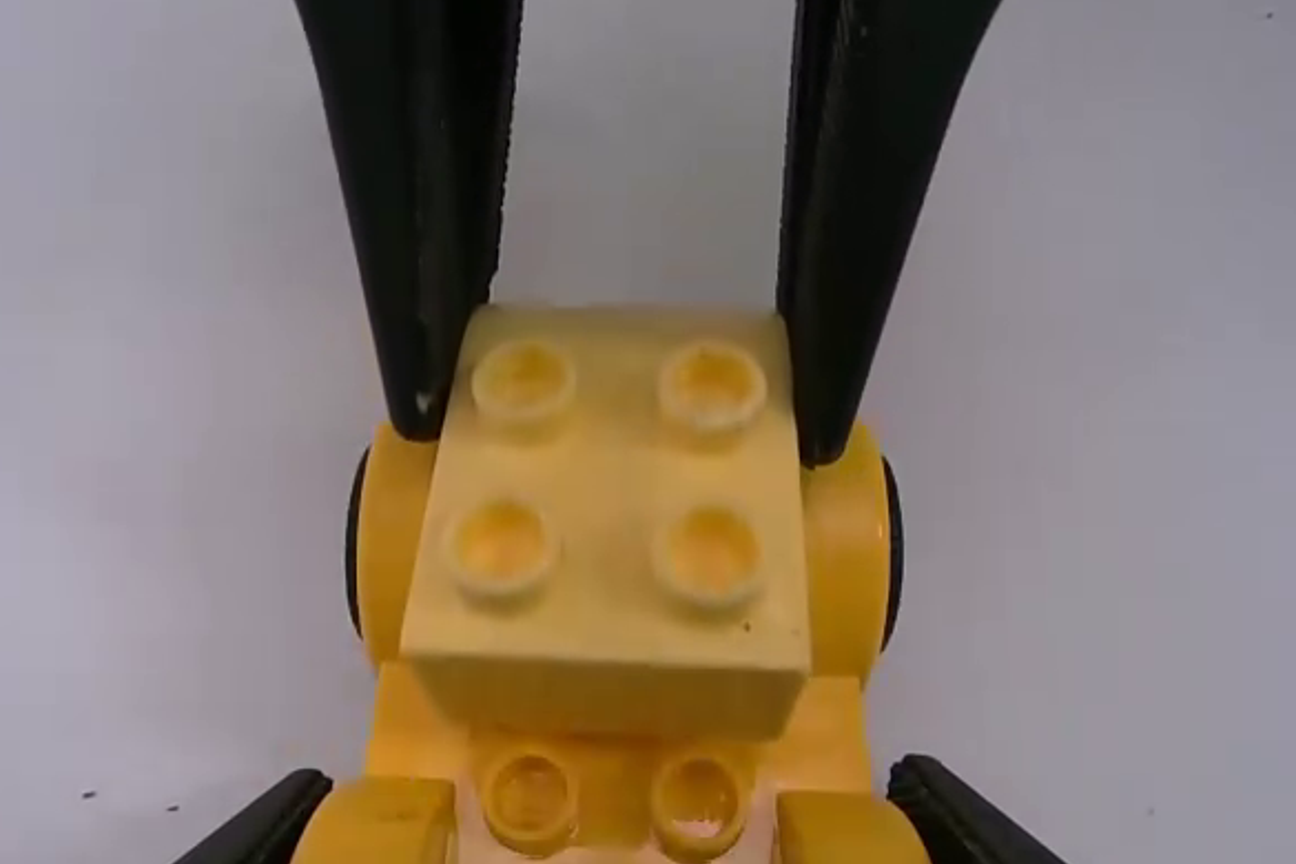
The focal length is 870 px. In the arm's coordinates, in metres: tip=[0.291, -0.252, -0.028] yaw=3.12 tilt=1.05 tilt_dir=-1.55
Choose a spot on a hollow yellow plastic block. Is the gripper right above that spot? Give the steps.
Hollow yellow plastic block: at (599, 652)
Spot straight below the gripper: (610, 814)
Error right in the picture ≈ 0.002 m
Error up in the picture ≈ 0.005 m
Picture right, in the arm's axes = (cos(yaw), sin(yaw)) = (cos(3.12), sin(3.12)) = (-1.000, 0.022)
Picture up, in the arm's axes = (-sin(yaw), cos(yaw)) = (-0.022, -1.000)
Move = error right × picture right + error up × picture up = 0.002 × (-1.000, 0.022) + 0.005 × (-0.022, -1.000) = (-0.002, -0.005) m
New position = tip + move = (0.291, -0.252) + (-0.002, -0.005) = (0.289, -0.257) m
Length of the move = √((-0.002)² + (-0.005)²) = 0.005 m
Lined up (within 0.02 m)? 0.005 < 0.02, so yes
